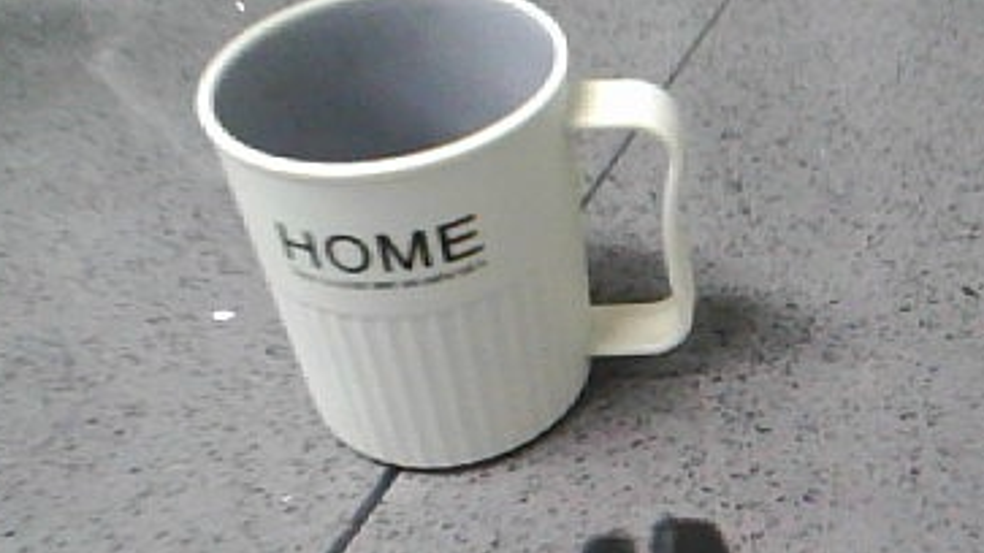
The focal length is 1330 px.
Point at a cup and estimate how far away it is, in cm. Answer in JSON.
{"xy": [388, 123], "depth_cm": 33.7}
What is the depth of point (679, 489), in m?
0.328
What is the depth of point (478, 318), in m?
0.303
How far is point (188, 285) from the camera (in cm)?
40.2
